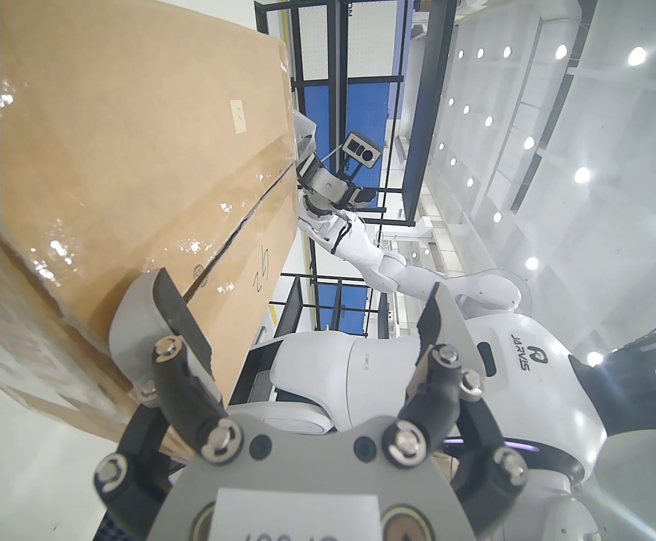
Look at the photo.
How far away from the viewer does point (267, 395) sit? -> About 593 millimeters.
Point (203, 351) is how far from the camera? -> About 90 millimeters.
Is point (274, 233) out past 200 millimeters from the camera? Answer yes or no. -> Yes.
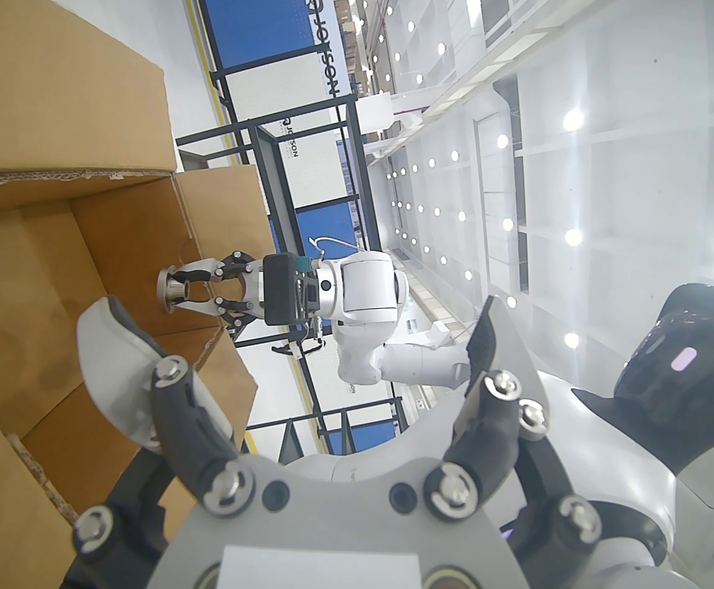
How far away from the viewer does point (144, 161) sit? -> About 295 millimeters.
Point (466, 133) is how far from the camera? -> About 6129 millimeters.
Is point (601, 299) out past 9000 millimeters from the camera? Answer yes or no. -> No.
